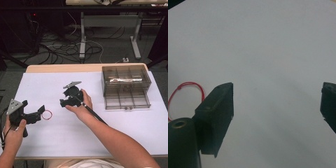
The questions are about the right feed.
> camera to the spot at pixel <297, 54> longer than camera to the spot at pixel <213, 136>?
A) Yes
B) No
A
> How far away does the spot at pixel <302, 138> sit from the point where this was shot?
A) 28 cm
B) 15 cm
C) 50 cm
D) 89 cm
B
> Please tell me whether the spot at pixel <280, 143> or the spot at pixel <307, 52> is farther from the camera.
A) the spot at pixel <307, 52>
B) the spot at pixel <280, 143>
A
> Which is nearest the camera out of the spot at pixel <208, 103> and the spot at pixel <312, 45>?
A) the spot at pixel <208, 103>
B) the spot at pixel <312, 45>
A
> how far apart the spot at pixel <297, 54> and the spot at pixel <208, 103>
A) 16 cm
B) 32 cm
A
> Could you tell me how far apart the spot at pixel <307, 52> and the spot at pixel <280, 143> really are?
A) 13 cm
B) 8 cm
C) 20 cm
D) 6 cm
A
